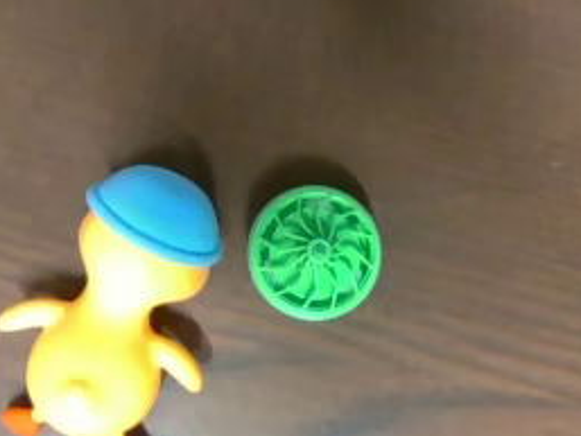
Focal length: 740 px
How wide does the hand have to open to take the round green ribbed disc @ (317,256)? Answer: 50 mm
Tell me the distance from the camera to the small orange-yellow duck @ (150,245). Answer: 255 mm
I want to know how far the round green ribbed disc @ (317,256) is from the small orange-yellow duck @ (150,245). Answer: 65 mm
